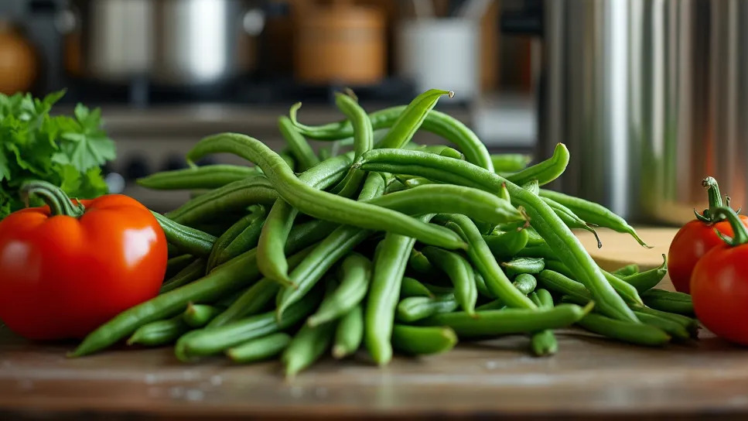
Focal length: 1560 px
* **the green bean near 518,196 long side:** 0.177 m
